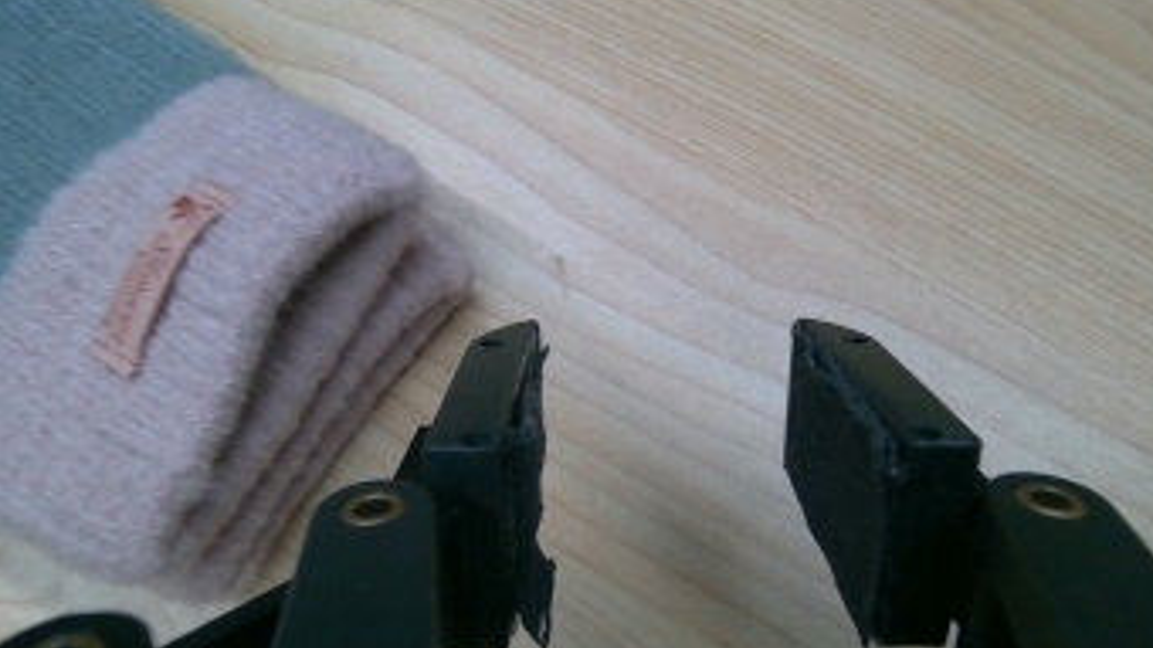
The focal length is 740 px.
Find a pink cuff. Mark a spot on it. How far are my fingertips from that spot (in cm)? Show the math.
Where the fingertips would meet: pixel (664, 371), depth ≈ 11.2 cm
Pink cuff: pixel (144, 344), depth ≈ 11.0 cm
Forward = object depth - fingertip depth = 11.0 - 11.2 = -0.2 cm
Right of the fingertips ≈ -7.8 cm
Down from the fingertips ≈ -0.4 cm
Straight-line distance = sqrt(forward^2 + right^2 + down^2) = sqrt((-0.2)^2 + (-7.8)^2 + (-0.4)^2) = 7.8 cm
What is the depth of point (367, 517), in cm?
6.7
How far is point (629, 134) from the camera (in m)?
0.166
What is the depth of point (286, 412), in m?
0.120
